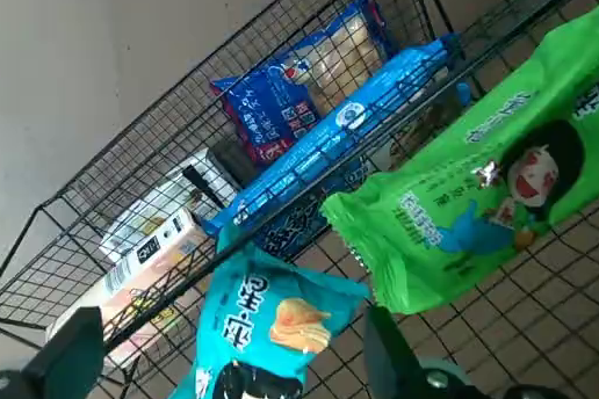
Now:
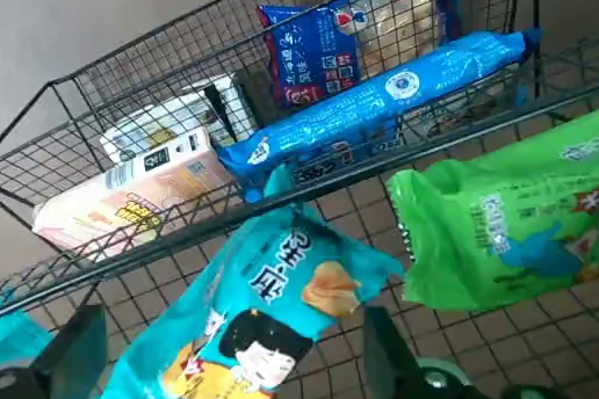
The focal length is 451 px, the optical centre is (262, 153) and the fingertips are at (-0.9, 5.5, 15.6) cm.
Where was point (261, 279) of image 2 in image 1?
[229, 329]
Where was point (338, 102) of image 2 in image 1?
[299, 148]
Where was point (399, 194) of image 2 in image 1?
[335, 217]
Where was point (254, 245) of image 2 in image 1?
[216, 299]
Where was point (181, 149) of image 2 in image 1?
[168, 233]
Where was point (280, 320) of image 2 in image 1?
[259, 366]
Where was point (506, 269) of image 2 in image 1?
[450, 256]
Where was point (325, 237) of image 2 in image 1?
[286, 276]
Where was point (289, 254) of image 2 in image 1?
[248, 300]
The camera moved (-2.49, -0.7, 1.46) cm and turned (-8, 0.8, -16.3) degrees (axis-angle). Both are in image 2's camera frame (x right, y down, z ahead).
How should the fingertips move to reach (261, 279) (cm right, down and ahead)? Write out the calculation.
In image 1: (229, 329)
Lens distortion: small
With the camera's turn undone = (229, 329) rotated by (8, -0.8, 16.3) degrees = (187, 245)
Parallax in x = 187 - 261 = -74 px
Pixels from centre = 187 - 262 = -75 px
Depth = (focal length * move right - pixels from centre * move ahead) / parallax = (451 * (-2.49) - (-75) * 1.46) / (-74) = (-1122.99 - (-109.5)) / (-74) = -1013.49 / (-74) = 13.7 cm
Right of the camera = (x - centre x) * depth / focal length = (261 - 262) * 13.7 / 451 = 0.0 cm
Down from the camera = (y - centre y) * depth / focal length = (279 - 153) * 13.7 / 451 = 3.8 cm
Offset = (right, down, depth) - fingertips = (0.0, 3.8, 13.7) - (-0.9, 5.5, 15.6) = (0.9, -1.7, -1.9) cm
Is that point where the fingertips would close? no
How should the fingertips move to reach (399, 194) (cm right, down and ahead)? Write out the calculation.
In image 1: (335, 217)
Lens distortion: small
With the camera's turn undone = (335, 217) rotated by (8, -0.8, 16.3) degrees = (316, 171)
Parallax in x = 316 - 399 = -83 px
Pixels from centre = 316 - 262 = 54 px
Depth = (focal length * move right - pixels from centre * move ahead) / parallax = (451 * (-2.49) - 54 * 1.46) / (-83) = (-1122.99 - 78.84) / (-83) = -1201.83 / (-83) = 14.5 cm
Right of the camera = (x - centre x) * depth / focal length = (399 - 262) * 14.5 / 451 = 4.4 cm
Down from the camera = (y - centre y) * depth / focal length = (194 - 153) * 14.5 / 451 = 1.3 cm
Offset = (right, down, depth) - fingertips = (4.4, 1.3, 14.5) - (-0.9, 5.5, 15.6) = (5.3, -4.2, -1.1) cm
Is that point where the fingertips would close? no
